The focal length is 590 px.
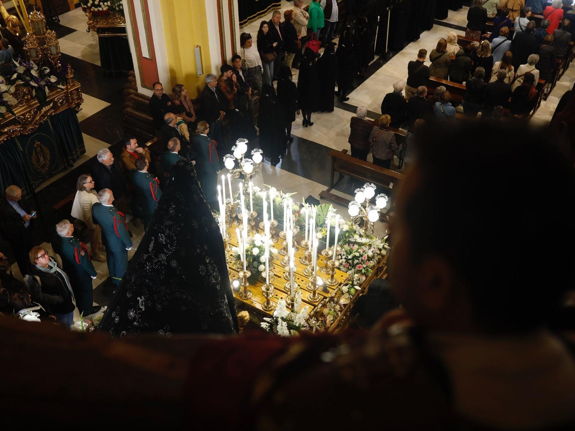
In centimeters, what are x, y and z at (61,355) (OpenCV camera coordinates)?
(-17, 11, 45)

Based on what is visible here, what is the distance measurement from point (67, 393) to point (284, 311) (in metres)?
4.79

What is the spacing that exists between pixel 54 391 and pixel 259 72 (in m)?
10.5

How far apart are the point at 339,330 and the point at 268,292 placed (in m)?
0.76

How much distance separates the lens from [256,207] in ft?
22.0

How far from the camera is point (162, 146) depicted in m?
8.60

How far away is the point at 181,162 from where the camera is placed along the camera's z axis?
48.6 inches

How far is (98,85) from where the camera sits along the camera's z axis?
1194cm

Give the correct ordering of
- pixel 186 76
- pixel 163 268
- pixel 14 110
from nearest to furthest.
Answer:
pixel 163 268 < pixel 14 110 < pixel 186 76

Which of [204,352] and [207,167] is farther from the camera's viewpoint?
[207,167]

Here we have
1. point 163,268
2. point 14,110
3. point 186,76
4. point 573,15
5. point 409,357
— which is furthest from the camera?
point 573,15

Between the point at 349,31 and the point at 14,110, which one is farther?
the point at 349,31

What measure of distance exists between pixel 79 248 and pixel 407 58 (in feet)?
31.2

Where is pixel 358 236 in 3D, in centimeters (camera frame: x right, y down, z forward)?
(73, 22, 608)

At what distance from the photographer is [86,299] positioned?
6.71 meters

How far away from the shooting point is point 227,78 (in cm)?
934

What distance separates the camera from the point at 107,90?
11.8 meters

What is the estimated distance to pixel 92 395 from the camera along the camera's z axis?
1.43 feet

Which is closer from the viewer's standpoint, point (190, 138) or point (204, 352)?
point (204, 352)

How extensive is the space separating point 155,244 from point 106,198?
553cm

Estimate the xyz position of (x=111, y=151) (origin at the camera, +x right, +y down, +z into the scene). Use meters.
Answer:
(-2.92, -1.06, 9.79)

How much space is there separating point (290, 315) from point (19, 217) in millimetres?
3699

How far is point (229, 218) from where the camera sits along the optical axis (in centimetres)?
652
